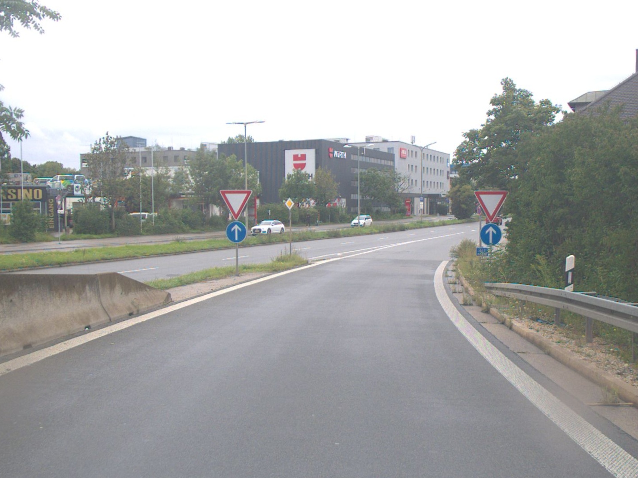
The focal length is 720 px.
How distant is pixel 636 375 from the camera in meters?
8.05

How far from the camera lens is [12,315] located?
9.38 metres

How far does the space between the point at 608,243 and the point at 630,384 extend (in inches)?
347

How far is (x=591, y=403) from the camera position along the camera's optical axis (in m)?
7.03

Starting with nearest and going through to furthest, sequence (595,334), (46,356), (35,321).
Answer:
(46,356) → (35,321) → (595,334)

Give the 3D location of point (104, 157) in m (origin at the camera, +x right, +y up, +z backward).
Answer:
(-19.71, 7.13, -66.94)

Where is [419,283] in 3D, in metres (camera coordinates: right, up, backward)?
(3.25, -1.38, -23.39)

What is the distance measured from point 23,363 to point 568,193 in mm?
13557

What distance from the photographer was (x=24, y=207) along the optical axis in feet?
178

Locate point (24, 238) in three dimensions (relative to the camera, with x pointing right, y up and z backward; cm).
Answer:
(-2188, 4, -5412)

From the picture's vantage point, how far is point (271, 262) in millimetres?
29343

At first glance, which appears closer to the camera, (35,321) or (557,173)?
(35,321)

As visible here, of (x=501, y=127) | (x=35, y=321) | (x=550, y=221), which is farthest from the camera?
(x=501, y=127)

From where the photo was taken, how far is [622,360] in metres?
9.23

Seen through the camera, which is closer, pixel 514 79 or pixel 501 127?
pixel 501 127

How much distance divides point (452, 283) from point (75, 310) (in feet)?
48.6

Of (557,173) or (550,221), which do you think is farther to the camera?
(550,221)

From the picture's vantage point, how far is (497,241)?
24.8 metres

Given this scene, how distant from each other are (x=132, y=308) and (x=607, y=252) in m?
10.1

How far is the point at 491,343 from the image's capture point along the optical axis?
1092 cm

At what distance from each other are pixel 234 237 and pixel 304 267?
17.2 feet

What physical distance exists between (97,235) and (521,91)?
149 feet

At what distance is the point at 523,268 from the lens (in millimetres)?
22297
